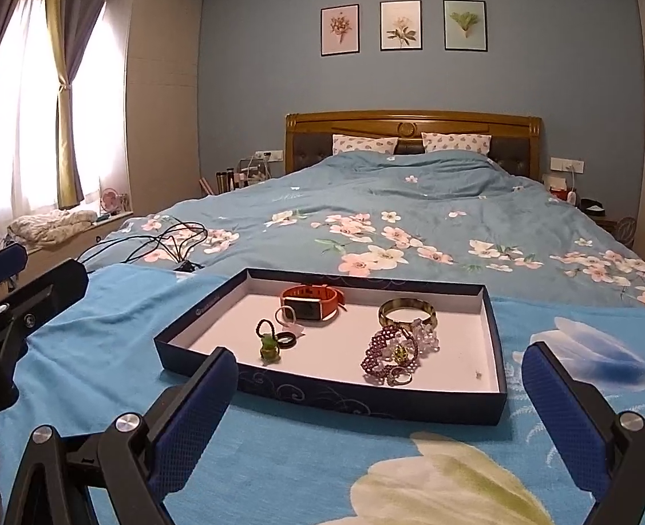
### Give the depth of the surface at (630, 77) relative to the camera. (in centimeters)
146 cm.

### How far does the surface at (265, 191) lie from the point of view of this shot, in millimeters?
1644 mm.

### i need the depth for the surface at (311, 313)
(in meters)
0.37 m.

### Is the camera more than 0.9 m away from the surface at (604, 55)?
Yes.

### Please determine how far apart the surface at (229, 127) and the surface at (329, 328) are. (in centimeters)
280 cm.

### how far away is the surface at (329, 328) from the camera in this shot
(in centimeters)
36 cm.

